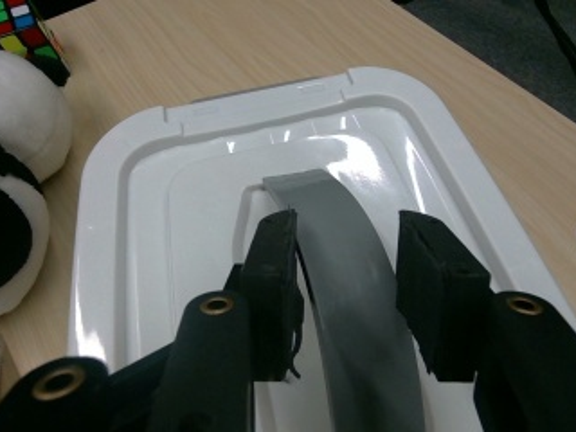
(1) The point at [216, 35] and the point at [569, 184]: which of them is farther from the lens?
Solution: the point at [216, 35]
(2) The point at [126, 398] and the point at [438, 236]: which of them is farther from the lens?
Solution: the point at [438, 236]
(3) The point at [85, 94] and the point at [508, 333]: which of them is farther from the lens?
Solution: the point at [85, 94]
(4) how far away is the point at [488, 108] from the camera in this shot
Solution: 35.3 cm
